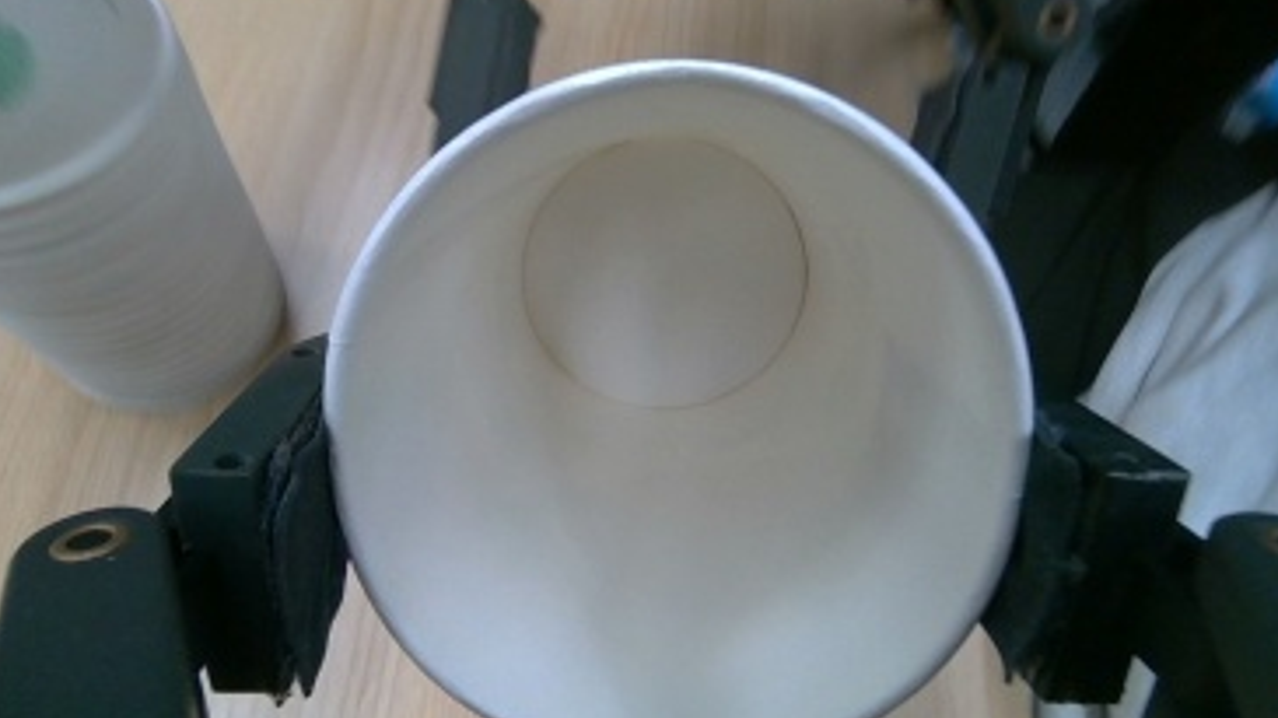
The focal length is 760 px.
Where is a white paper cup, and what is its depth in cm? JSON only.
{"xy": [681, 401], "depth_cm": 13.3}
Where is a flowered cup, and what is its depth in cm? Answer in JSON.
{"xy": [15, 138], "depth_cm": 13.0}
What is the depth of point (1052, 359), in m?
0.252
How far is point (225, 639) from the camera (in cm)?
7.1
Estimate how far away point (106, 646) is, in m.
0.053
